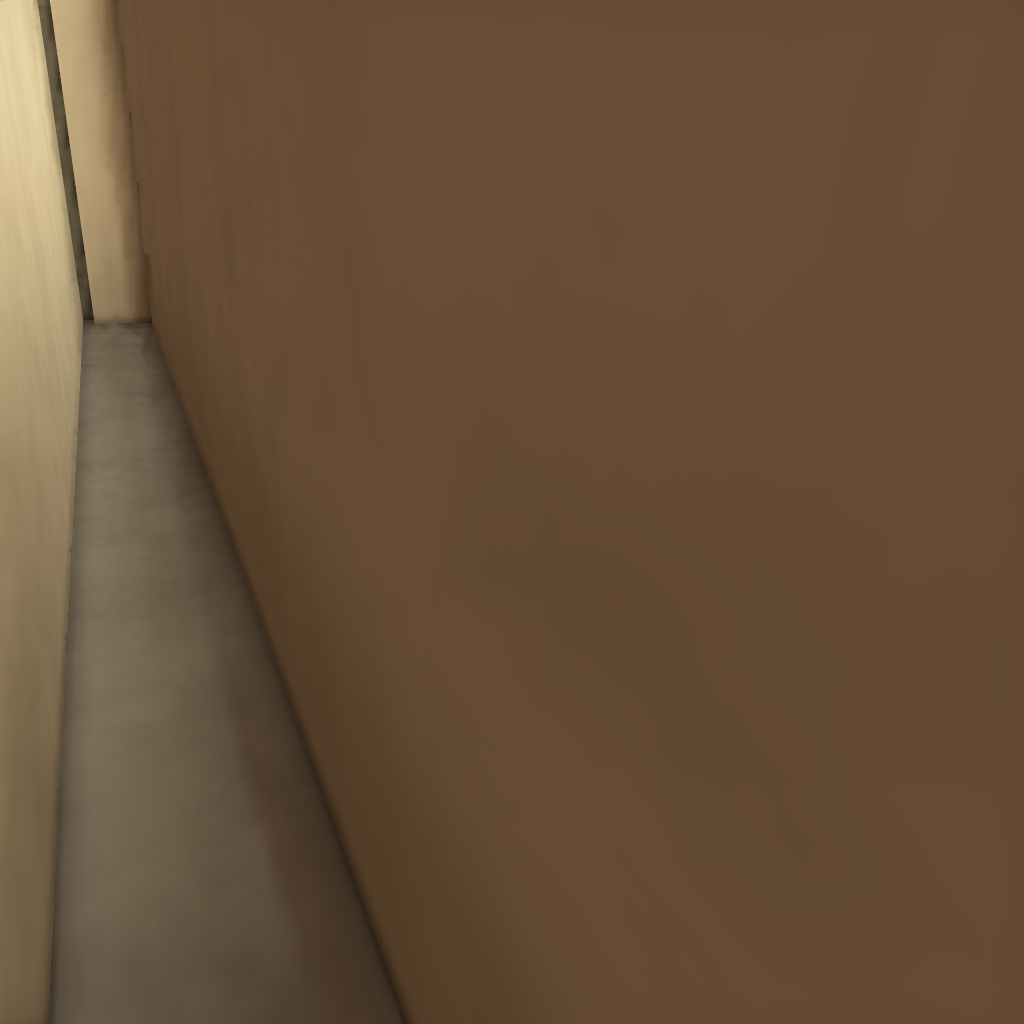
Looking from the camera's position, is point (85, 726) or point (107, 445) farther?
point (107, 445)

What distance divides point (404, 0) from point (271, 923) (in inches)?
26.59

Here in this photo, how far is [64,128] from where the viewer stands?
9.498 ft

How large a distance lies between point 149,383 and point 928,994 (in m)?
2.45

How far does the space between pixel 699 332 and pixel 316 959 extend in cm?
63.5

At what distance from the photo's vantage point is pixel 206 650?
1.06 m

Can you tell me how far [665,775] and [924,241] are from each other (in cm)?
16.8

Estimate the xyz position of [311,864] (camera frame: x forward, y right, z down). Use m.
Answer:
(0.741, -0.183, 0.323)

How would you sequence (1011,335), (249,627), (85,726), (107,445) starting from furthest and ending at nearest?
1. (107,445)
2. (249,627)
3. (85,726)
4. (1011,335)

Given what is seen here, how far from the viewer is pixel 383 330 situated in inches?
18.03

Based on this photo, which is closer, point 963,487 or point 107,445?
point 963,487

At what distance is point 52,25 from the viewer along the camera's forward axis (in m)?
2.78

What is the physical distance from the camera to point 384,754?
22.57 inches

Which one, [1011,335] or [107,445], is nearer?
[1011,335]

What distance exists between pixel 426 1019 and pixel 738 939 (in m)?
0.42

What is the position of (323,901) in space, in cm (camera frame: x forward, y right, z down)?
(70.5, -16.4, 33.9)

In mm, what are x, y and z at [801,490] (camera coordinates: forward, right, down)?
(185, 66, -5)

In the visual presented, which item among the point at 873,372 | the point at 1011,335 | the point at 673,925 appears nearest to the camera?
the point at 1011,335

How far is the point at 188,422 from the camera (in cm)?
197.2

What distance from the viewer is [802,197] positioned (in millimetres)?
175

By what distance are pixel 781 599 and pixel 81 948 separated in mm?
696

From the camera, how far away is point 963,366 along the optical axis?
146mm

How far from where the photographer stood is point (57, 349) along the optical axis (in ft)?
5.14
